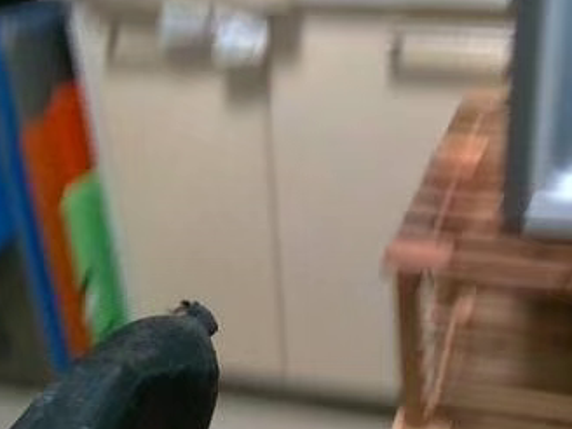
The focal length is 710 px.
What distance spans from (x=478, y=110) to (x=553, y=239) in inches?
15.66

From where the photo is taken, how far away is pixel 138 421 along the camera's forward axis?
0.07 m

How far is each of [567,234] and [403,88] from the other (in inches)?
19.07

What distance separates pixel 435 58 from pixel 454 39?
36 mm

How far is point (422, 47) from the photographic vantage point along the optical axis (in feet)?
3.15

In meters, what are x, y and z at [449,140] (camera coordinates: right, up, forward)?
(0.190, 0.086, 0.821)

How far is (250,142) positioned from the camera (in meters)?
1.11

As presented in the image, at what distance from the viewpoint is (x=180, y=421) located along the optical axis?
8.5cm

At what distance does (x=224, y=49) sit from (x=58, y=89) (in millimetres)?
317

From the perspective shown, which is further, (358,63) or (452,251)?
(358,63)

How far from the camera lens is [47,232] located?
1195 mm

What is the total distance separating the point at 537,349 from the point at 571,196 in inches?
10.53

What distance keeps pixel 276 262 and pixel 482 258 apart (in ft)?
2.18

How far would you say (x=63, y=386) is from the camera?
0.248ft

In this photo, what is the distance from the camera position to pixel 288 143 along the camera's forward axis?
3.563ft

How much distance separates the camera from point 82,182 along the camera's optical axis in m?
1.23

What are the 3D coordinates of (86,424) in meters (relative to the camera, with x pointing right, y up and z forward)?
(-0.019, -0.020, 0.069)

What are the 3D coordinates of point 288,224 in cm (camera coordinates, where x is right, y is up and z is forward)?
(0.6, -1.6, 114.0)

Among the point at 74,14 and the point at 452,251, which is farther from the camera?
the point at 74,14

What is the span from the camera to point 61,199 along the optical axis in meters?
1.20

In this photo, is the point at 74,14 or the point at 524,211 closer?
the point at 524,211
